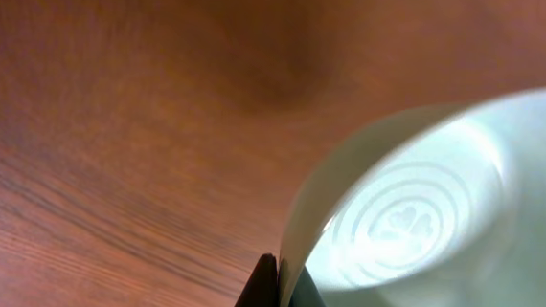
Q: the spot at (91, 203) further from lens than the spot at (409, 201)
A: yes
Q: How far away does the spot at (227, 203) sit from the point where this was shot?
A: ~19.9 centimetres
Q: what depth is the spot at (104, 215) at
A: ~18.5 centimetres
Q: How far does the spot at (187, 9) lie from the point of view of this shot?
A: ~18.4 centimetres
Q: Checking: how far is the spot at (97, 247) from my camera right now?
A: ~18.6 centimetres
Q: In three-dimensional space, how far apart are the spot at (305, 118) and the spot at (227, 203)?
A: ~7.5 centimetres
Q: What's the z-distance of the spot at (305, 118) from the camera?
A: ~20.4 centimetres
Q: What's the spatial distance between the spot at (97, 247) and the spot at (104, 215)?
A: ~2.0 centimetres
